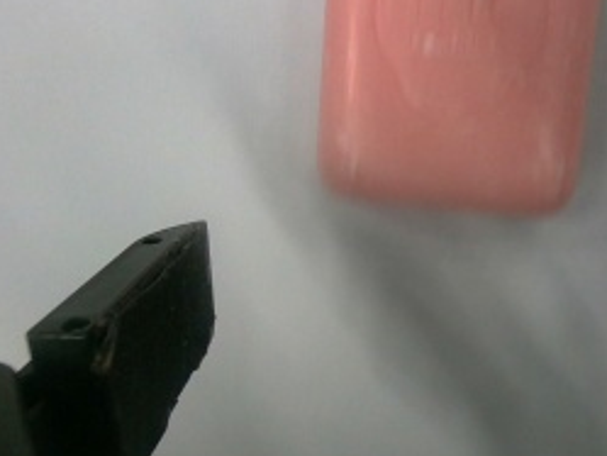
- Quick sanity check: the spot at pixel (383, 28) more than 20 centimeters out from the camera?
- No.
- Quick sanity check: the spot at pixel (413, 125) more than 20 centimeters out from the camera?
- No.
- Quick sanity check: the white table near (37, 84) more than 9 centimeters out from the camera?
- Yes.
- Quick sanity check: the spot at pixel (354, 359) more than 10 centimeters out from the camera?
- Yes.
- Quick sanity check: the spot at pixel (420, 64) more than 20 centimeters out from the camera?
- No.
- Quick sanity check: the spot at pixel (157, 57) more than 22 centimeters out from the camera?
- No.
